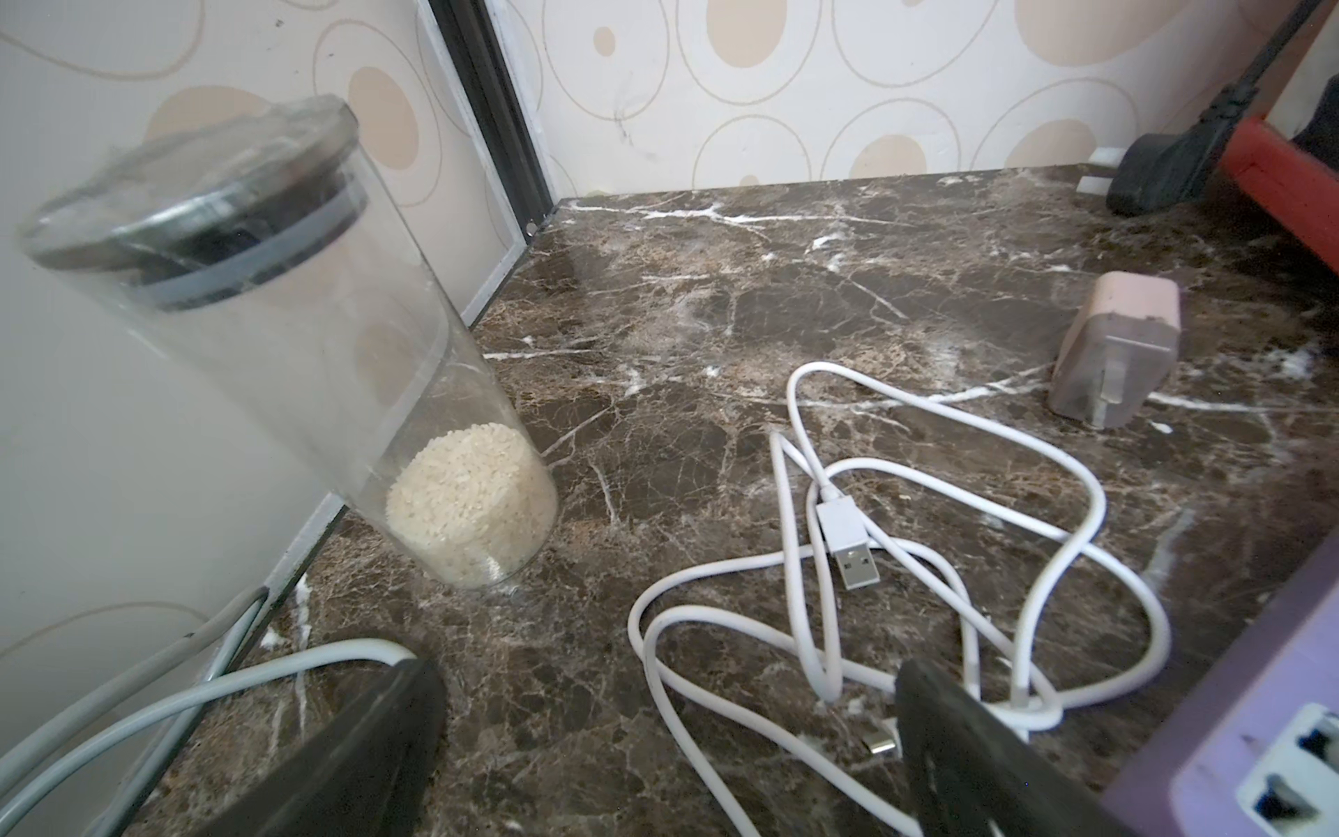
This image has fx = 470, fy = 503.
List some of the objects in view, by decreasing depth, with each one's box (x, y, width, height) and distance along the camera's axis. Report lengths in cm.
1. black power plug: [1106, 0, 219, 216], 25.0 cm
2. white USB cable: [628, 361, 543, 476], 18.2 cm
3. glass jar: [20, 96, 537, 491], 9.8 cm

